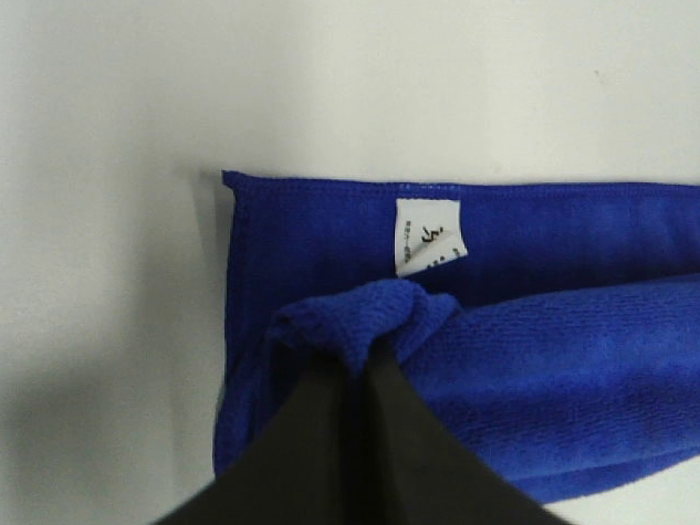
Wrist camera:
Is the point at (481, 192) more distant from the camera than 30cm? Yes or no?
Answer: No.
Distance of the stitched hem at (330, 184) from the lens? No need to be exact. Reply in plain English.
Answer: Looking through the camera, the stitched hem at (330, 184) is about 18cm away.
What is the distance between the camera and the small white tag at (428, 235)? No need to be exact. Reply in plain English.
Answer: Along the camera's viewing axis, the small white tag at (428, 235) is 19cm out.
